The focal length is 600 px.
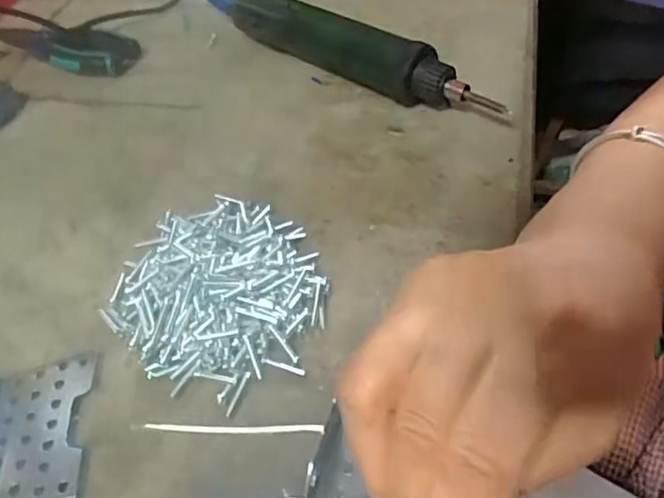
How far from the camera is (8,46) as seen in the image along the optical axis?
0.515 m

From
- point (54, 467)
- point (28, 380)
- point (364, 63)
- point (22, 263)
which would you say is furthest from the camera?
point (364, 63)

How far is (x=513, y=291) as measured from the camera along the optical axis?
0.162 meters

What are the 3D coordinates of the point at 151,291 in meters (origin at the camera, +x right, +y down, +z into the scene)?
(-0.094, 0.022, 0.316)

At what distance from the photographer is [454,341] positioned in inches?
6.51

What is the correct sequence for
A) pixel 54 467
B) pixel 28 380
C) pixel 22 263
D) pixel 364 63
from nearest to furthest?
pixel 54 467, pixel 28 380, pixel 22 263, pixel 364 63

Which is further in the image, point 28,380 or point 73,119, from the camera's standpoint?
point 73,119

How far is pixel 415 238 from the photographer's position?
1.134 feet

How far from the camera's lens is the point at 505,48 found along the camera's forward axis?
481 millimetres

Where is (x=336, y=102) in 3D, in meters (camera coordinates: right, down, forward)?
(0.004, -0.110, 0.442)

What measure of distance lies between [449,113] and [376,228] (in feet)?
0.391

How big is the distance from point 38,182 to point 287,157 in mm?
166

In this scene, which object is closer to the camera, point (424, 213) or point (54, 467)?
point (54, 467)

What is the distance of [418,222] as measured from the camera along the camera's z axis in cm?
35.4

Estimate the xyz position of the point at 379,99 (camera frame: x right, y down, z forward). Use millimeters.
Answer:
(35, -110, 433)

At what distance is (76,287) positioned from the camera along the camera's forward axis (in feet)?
1.102

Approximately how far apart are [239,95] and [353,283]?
204 millimetres

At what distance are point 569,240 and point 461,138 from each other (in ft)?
0.706

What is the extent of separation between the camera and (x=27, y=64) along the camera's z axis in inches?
18.95

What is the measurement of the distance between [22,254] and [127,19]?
28.5 centimetres

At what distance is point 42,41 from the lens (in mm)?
495

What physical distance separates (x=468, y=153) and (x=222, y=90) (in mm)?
196

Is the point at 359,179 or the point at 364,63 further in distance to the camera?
the point at 364,63
